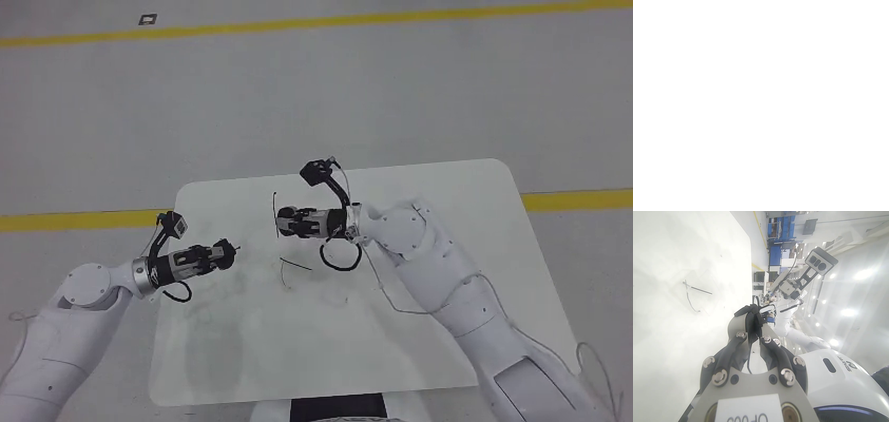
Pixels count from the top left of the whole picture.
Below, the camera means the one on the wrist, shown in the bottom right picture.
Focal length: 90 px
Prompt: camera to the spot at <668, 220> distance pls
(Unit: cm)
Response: About 18.5 centimeters from the camera.

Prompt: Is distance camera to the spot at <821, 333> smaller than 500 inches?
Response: Yes

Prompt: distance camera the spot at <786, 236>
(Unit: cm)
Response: Looks like 425.1 centimeters.

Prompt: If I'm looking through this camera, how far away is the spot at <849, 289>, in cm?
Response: Roughly 395.4 centimeters.

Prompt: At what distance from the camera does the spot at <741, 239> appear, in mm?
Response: It's 519 millimeters away.

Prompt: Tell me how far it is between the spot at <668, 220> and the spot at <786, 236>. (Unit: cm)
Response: Roughly 567.3 centimeters.

